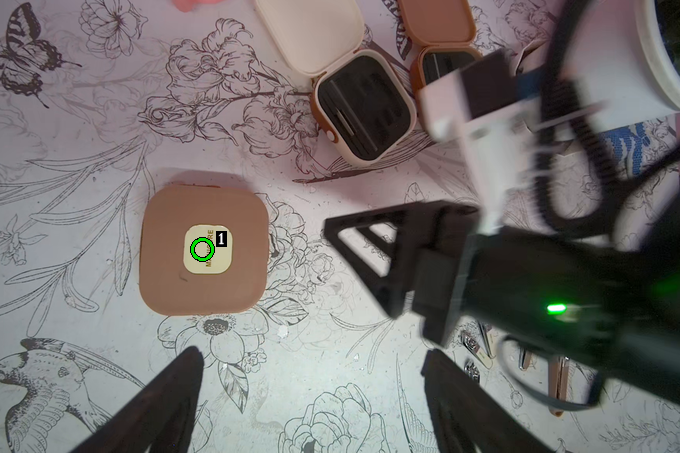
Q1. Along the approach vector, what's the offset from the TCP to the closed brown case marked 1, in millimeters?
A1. 138 mm

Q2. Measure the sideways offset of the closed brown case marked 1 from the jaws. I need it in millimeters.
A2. Left by 102 mm

